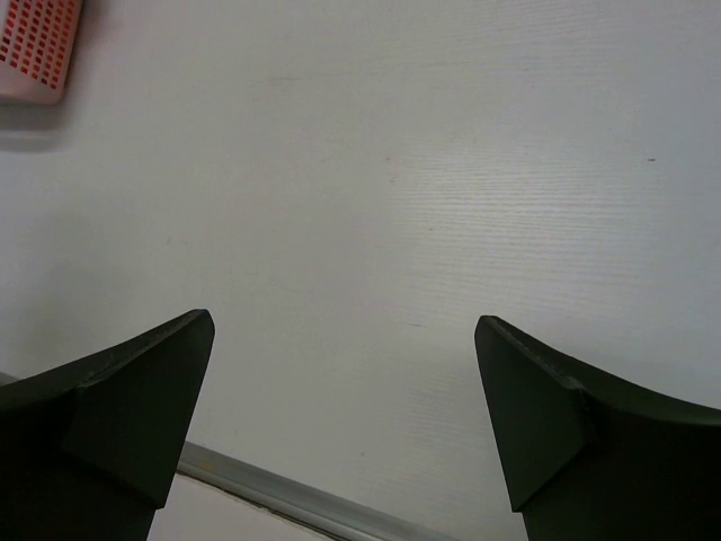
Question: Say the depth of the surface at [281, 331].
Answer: About 42.0 centimetres

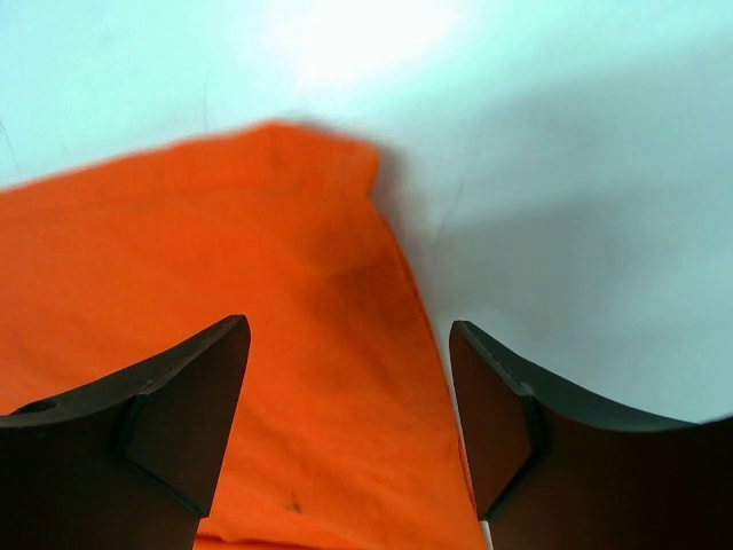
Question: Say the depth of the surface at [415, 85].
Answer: About 15.6 centimetres

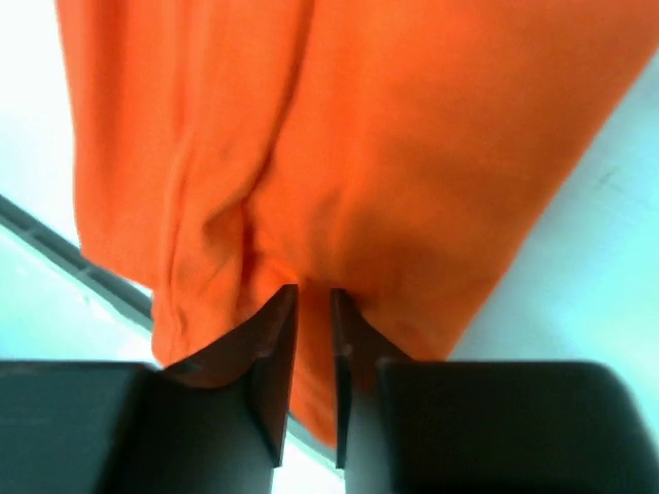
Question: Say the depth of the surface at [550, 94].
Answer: About 9.5 centimetres

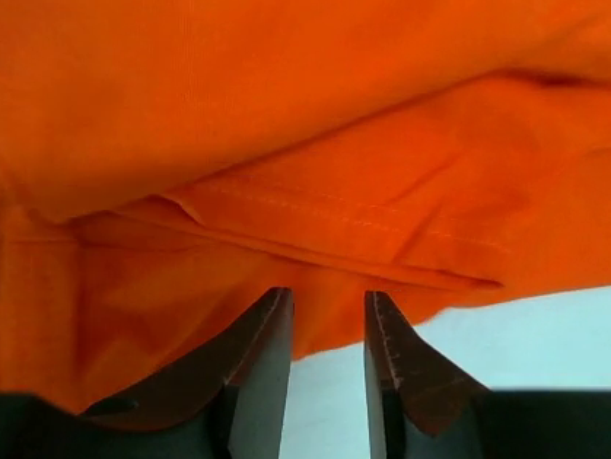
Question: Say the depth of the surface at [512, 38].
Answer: About 17.7 centimetres

